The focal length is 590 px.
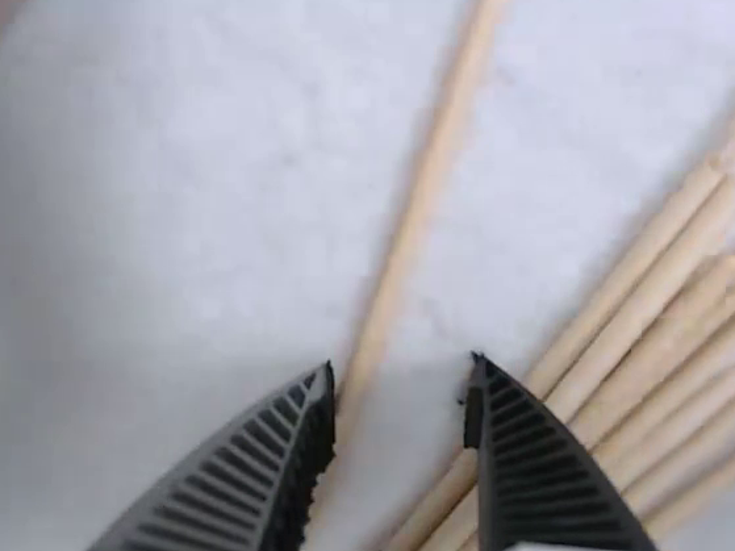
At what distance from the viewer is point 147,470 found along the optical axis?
14.1 centimetres

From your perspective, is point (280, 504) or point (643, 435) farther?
point (643, 435)

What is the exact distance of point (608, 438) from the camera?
0.133m

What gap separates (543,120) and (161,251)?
3.22 inches

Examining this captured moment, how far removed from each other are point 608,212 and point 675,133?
0.061 ft

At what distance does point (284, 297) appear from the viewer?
127 millimetres

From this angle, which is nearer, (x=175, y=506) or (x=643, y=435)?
(x=175, y=506)

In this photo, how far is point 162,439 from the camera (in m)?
0.138

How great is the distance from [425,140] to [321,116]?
21mm

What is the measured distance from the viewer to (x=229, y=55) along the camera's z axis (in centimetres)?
11.4

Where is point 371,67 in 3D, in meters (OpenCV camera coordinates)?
(0.001, -0.039, 0.113)

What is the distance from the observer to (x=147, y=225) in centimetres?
12.4

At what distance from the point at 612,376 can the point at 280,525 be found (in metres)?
0.076

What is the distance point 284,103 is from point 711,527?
13.2 cm

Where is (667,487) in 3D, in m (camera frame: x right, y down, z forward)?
(0.067, 0.048, 0.134)

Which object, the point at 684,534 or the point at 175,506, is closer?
the point at 175,506

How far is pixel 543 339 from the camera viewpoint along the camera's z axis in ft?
0.416

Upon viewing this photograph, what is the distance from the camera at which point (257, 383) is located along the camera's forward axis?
0.133m

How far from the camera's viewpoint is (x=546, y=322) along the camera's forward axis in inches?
4.94

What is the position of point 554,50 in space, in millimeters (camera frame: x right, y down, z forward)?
(34, -41, 109)

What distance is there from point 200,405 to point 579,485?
0.083 metres
